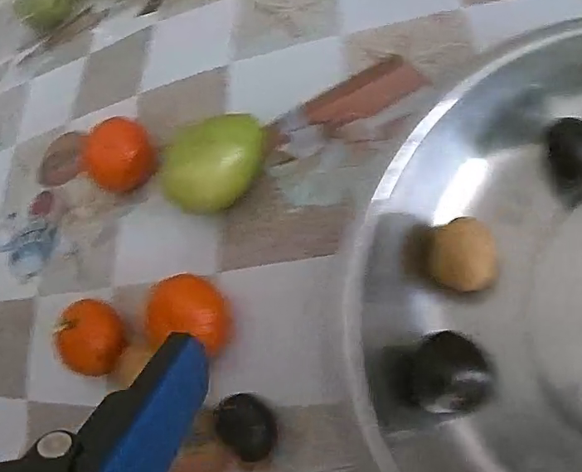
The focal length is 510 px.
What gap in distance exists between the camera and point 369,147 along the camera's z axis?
22.7 centimetres

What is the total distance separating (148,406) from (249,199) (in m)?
0.160

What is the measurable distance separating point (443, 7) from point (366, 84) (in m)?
0.062

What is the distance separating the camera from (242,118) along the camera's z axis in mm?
228

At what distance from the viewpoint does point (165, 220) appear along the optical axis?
0.855ft

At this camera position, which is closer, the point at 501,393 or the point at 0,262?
the point at 501,393

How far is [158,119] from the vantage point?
290 millimetres

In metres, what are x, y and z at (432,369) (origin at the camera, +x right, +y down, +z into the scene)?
(0.045, 0.045, 0.158)

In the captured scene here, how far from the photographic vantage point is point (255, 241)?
9.18 inches

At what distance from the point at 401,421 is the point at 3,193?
324 mm

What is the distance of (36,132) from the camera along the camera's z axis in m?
0.348

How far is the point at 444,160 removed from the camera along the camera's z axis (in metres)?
0.189

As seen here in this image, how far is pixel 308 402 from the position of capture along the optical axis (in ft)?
0.641

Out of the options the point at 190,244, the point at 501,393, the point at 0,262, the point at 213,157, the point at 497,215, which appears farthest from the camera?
the point at 0,262

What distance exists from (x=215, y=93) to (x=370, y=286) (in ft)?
0.522

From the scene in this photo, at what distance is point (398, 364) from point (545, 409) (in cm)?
5.6

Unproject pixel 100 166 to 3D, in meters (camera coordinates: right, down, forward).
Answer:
(-0.103, -0.034, 0.257)

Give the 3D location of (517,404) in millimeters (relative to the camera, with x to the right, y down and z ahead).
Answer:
(78, 62, 162)

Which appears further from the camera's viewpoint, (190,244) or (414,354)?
(190,244)

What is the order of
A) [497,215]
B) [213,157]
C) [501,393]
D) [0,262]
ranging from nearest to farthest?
[501,393], [497,215], [213,157], [0,262]

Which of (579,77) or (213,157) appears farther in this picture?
(213,157)

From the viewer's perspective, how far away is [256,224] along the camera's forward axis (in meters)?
0.236

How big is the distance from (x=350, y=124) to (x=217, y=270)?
92mm
